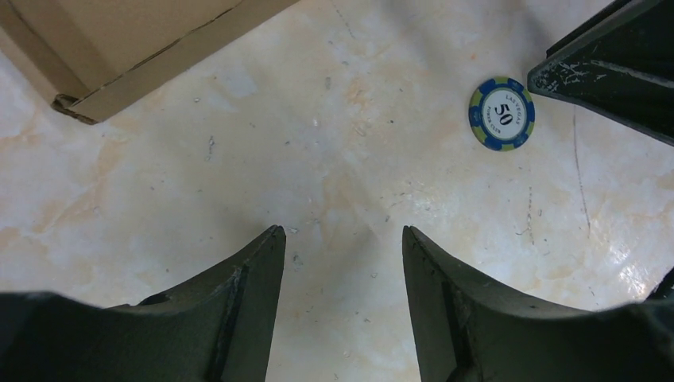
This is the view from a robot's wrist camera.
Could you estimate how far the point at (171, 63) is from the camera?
13 cm
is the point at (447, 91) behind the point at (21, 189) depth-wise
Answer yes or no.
Yes
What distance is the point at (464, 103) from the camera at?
18 cm
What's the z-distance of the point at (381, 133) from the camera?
17 cm
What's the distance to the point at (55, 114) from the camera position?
14 cm
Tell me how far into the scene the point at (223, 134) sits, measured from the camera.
15 cm
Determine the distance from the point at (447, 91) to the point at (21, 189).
19 cm
